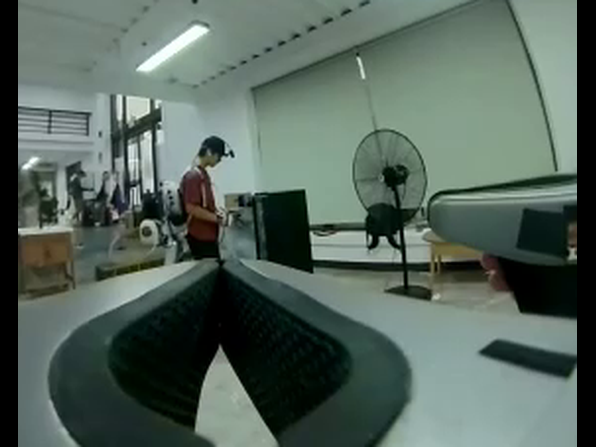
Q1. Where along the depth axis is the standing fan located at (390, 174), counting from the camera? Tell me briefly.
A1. It's about 252 centimeters away.

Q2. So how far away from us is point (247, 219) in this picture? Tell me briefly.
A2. Close to 384 centimeters.

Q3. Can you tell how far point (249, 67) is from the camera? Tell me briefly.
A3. 372 centimeters from the camera.

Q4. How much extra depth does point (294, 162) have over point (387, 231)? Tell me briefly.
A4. Around 66 centimeters, I think.

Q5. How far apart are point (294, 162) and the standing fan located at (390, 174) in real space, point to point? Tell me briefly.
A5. The distance is about 167 centimeters.

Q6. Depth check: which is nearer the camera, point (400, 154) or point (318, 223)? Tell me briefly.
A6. Point (400, 154) is in front.

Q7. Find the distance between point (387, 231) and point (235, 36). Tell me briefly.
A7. Approximately 272 centimeters.

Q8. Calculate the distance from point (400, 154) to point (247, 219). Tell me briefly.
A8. approx 209 centimeters

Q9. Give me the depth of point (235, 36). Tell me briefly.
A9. It's roughly 285 centimeters from the lens.

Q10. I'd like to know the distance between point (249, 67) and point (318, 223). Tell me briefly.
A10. It's about 232 centimeters.

